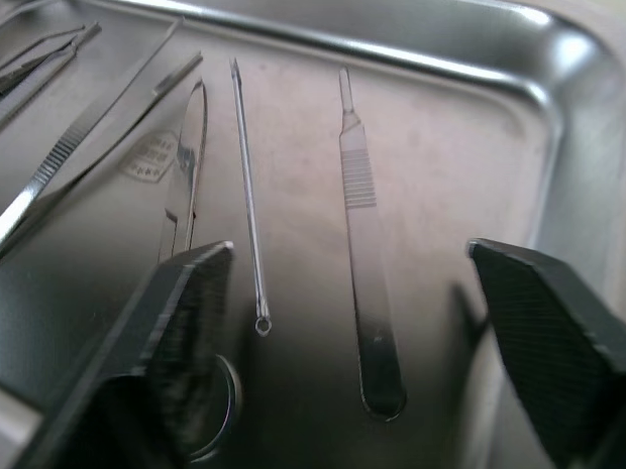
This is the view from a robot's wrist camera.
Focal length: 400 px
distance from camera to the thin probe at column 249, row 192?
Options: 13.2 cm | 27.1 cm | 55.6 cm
13.2 cm
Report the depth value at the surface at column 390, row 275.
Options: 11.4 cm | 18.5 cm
11.4 cm
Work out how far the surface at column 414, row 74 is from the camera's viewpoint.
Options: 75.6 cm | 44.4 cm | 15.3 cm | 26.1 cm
15.3 cm
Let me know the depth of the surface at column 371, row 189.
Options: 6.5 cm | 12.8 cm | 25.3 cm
12.8 cm
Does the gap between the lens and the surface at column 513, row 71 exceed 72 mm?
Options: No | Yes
Yes
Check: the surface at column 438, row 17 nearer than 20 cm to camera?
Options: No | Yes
Yes
